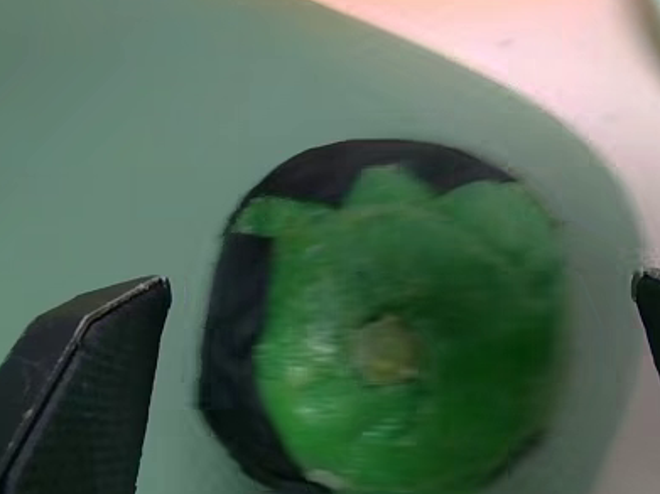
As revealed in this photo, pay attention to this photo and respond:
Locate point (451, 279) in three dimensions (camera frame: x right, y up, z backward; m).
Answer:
(0.017, -0.005, -0.094)

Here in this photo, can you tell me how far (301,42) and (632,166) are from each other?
0.101 metres

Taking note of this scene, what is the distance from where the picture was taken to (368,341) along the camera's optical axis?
93mm

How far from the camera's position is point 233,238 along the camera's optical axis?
104 millimetres

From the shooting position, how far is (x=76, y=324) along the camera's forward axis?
76 mm

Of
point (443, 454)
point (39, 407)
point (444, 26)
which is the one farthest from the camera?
point (444, 26)

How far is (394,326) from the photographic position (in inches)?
3.65

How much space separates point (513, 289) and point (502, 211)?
0.040 feet

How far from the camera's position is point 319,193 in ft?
0.336

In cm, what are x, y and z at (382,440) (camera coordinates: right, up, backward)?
(0.7, -2.7, -9.3)

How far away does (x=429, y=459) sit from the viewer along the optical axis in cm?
9.3

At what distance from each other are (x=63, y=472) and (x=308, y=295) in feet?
0.132

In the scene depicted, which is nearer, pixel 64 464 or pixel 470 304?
pixel 64 464

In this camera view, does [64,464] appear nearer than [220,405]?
Yes

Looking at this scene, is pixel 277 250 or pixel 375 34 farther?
pixel 375 34

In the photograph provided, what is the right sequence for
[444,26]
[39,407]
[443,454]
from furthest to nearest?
[444,26], [443,454], [39,407]

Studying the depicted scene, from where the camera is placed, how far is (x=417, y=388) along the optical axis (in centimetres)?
9.2

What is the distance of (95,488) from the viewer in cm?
7.2

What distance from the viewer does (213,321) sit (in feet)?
0.336

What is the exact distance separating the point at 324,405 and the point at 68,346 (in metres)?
0.037

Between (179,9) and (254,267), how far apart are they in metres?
0.149

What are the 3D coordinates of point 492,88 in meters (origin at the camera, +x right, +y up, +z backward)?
(0.044, 0.043, -0.180)

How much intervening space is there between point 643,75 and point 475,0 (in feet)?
0.181
